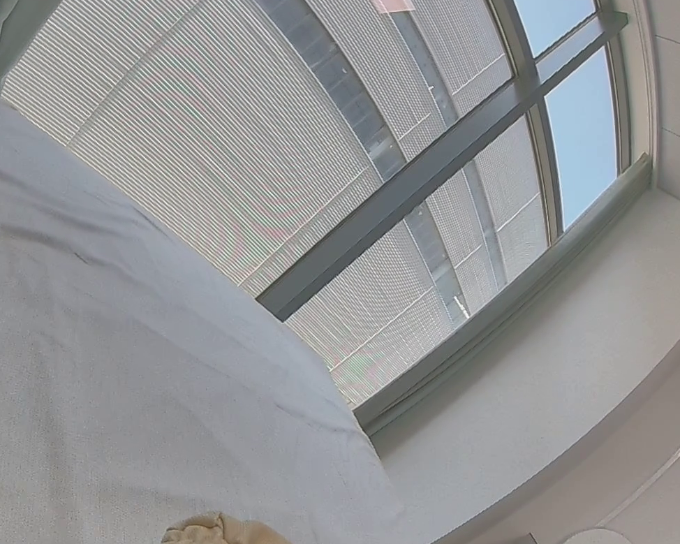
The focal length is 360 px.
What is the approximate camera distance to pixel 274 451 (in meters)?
0.55

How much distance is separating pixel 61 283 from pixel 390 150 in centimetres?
142.9

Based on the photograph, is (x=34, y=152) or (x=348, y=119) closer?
(x=34, y=152)

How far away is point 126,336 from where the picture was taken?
0.42 metres

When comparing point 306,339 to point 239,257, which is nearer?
point 239,257

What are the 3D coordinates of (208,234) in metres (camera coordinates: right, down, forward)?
(-0.479, -0.156, 1.316)

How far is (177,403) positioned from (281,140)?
1102 millimetres

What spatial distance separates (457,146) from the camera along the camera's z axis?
5.257 ft

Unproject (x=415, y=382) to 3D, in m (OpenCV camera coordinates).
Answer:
(0.443, 0.600, 2.036)

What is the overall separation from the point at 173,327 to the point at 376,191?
1.23 m

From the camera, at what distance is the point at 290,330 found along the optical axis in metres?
1.56

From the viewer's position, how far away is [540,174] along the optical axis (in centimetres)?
201.7

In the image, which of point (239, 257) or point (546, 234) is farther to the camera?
point (546, 234)

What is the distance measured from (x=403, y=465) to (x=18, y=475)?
209.7 centimetres

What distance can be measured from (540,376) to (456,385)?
1.577 feet

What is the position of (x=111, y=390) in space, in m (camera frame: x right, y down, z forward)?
(-0.237, 0.117, 0.313)

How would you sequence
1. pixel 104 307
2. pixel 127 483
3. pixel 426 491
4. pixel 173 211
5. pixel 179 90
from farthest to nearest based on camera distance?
pixel 426 491 → pixel 173 211 → pixel 179 90 → pixel 104 307 → pixel 127 483

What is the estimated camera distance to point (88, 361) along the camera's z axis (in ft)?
1.02

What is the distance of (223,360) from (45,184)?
1.590ft

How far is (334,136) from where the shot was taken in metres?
1.42

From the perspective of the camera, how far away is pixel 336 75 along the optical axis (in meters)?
1.30

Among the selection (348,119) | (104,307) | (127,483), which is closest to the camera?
(127,483)

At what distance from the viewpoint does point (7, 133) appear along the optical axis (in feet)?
1.80
